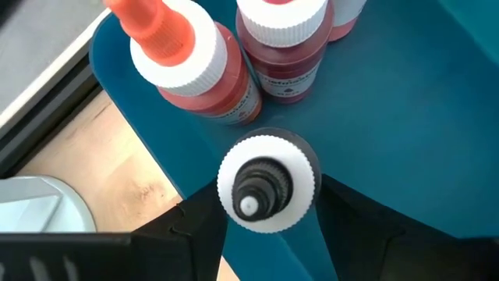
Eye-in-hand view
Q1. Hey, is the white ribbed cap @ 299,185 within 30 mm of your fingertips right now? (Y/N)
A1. N.

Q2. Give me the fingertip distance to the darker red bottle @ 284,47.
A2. About 5.8 cm from the darker red bottle @ 284,47.

